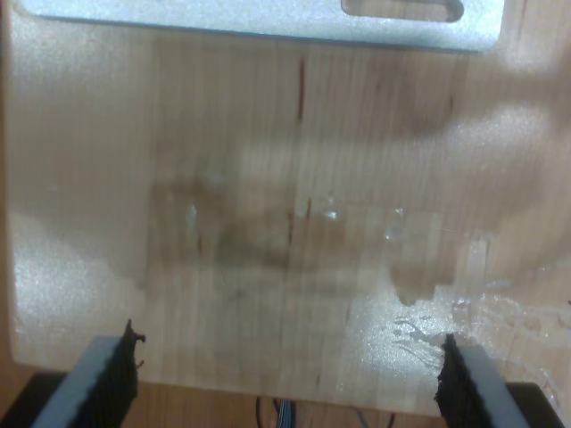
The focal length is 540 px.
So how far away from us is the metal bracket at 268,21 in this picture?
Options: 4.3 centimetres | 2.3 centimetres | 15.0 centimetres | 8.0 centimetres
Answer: 15.0 centimetres
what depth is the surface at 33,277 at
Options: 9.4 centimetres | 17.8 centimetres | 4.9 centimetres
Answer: 17.8 centimetres
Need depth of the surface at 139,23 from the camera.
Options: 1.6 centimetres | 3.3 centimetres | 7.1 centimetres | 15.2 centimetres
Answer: 15.2 centimetres
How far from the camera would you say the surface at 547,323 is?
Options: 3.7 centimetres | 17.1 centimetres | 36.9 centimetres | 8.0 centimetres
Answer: 17.1 centimetres
